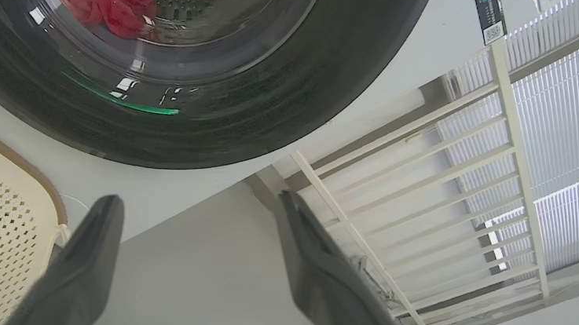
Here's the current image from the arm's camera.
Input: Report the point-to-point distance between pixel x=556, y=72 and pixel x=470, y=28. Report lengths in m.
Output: approx. 1.51m
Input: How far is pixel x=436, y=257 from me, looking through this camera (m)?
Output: approx. 2.29m
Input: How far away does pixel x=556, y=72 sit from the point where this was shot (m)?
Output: approx. 1.68m
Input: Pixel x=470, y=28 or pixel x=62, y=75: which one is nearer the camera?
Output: pixel x=62, y=75
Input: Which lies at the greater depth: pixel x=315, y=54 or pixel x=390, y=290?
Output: pixel x=390, y=290
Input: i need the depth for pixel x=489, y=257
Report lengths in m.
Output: approx. 2.40m
